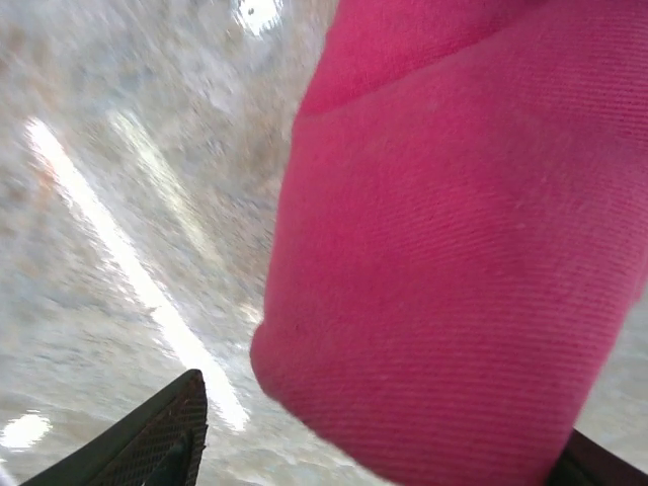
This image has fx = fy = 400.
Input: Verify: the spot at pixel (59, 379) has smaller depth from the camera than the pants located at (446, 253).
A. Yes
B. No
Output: B
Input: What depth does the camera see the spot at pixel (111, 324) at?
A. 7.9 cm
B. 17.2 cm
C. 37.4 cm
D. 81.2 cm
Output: B
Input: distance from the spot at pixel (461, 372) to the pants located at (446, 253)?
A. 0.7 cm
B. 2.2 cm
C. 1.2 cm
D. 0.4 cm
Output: B
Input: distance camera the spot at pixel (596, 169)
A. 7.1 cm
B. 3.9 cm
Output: A
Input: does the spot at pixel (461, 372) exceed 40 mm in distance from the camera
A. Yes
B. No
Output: A
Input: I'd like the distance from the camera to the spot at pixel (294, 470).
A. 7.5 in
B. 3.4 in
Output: A
